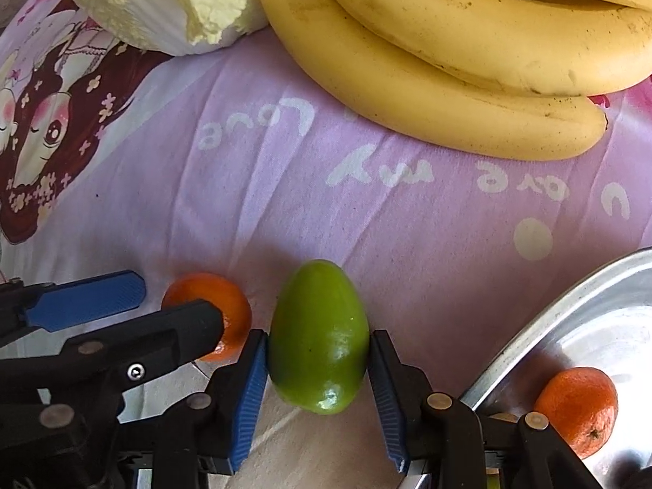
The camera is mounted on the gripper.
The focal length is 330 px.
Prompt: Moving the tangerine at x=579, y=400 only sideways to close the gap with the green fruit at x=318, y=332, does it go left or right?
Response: left

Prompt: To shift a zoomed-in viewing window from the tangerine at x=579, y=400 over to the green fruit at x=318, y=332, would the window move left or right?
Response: left

